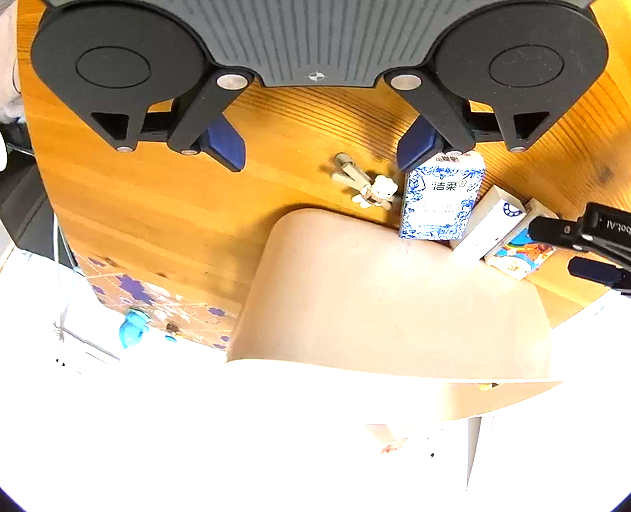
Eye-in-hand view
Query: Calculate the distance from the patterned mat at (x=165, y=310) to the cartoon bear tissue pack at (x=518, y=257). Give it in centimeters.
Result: 46.5cm
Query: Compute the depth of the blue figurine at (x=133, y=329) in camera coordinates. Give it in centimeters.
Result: 40.8cm
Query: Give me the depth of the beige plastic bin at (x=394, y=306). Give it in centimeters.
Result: 16.0cm
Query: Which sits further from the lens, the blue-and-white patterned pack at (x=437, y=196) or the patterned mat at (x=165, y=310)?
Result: The patterned mat
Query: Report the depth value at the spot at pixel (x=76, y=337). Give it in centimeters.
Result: 40.1cm
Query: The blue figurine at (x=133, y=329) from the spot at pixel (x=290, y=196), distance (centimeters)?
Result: 39.6cm
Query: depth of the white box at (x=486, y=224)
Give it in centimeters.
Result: 19.1cm
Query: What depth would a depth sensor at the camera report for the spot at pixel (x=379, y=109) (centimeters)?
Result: 15.6cm
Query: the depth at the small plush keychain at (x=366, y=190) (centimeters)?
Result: 18.2cm
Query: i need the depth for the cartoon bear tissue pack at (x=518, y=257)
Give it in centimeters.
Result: 20.3cm
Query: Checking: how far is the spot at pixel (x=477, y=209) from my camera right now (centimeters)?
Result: 19.7cm
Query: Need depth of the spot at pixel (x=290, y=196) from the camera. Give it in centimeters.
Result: 21.3cm
